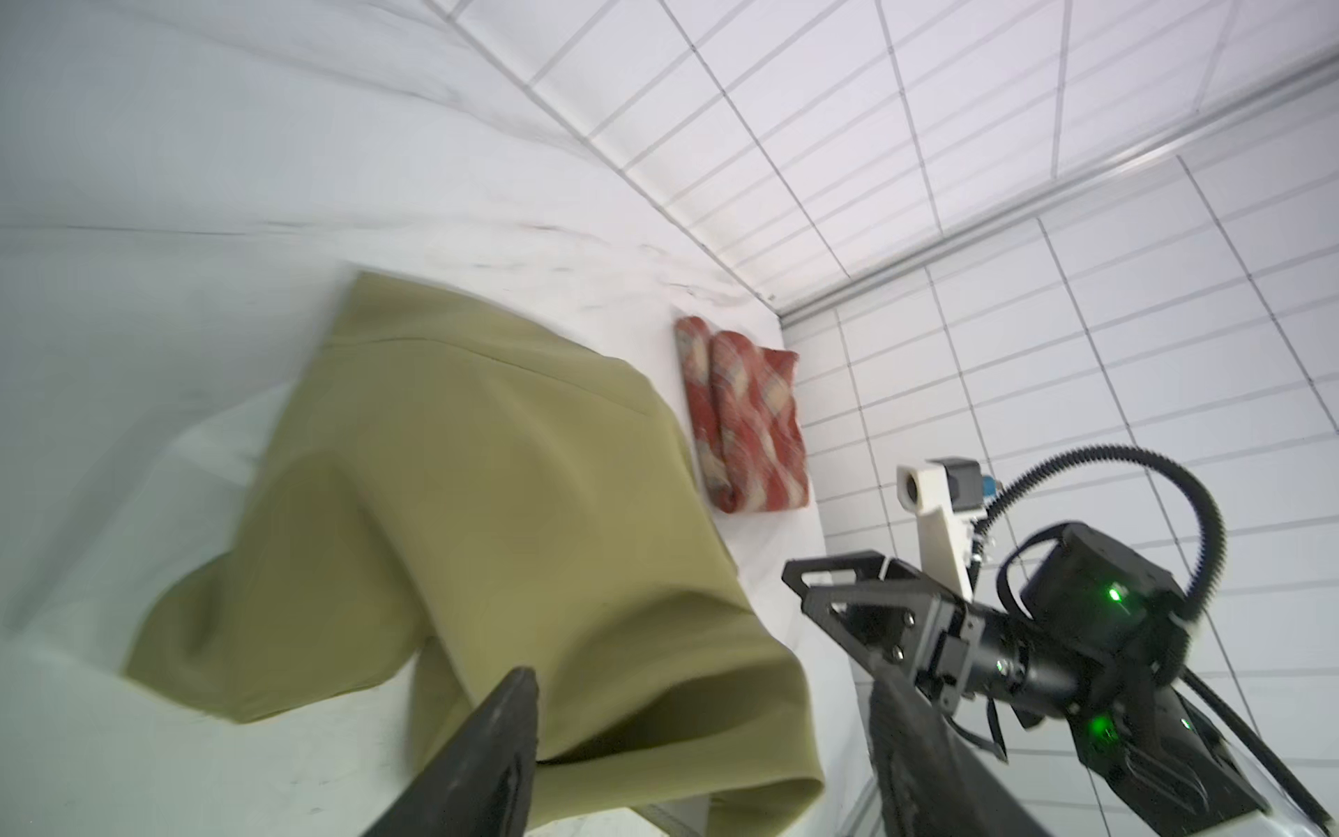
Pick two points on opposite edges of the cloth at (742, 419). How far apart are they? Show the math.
True span ≈ 20.5 cm
Edge pixels: (735, 332), (750, 510)
Span in the image = √((750 − 735)² + (510 − 332)²) = 179 px
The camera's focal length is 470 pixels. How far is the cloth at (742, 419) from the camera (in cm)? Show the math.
Distance = focal length × true span ÷ span in the image = 470 × 20.5 ÷ 179 = 53.8 cm
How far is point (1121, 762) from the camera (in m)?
0.284
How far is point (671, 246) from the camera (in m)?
0.618
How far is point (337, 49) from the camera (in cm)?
28.9
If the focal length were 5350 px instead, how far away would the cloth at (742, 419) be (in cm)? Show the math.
Distance = focal length × true span ÷ span in the image = 5350 × 20.5 ÷ 179 = 612.7 cm
